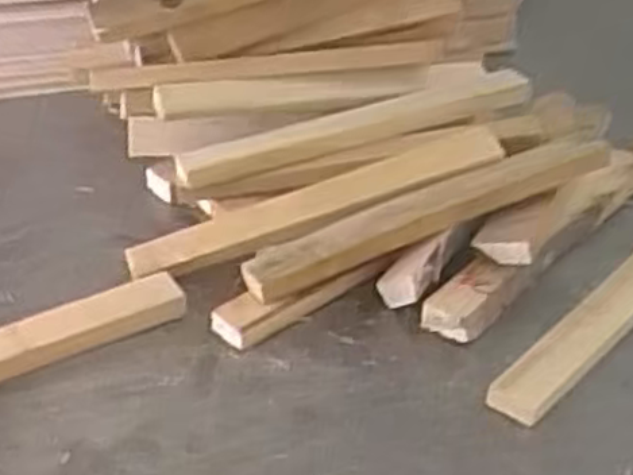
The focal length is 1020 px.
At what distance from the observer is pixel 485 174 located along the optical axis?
78.4 cm

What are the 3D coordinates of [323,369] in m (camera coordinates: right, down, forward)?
(0.004, 0.088, 0.681)

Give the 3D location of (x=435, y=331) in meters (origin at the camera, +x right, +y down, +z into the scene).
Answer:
(0.081, 0.065, 0.712)

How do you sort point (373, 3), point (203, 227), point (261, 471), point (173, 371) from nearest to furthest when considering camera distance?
point (261, 471) → point (173, 371) → point (203, 227) → point (373, 3)

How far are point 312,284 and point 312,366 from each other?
65 mm

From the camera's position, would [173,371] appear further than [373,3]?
No

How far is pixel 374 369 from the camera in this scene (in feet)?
2.242

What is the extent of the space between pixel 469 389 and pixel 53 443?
10.55 inches

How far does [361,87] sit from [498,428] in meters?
0.349

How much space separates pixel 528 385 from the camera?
0.655 m

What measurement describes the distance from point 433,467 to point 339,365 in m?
0.104

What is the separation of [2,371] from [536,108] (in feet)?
1.593

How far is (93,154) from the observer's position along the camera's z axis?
914mm

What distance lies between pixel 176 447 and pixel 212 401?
49 millimetres

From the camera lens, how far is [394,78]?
0.889 m

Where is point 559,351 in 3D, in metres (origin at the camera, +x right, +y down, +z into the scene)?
(0.158, 0.075, 0.683)

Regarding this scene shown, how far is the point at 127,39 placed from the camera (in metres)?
0.872

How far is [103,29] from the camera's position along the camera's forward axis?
854 millimetres

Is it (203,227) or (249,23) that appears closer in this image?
(203,227)

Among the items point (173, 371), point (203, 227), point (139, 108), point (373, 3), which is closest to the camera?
point (173, 371)

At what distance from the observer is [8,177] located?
867 mm

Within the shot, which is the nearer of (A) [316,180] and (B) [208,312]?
(B) [208,312]

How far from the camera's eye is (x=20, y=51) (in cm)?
101.8
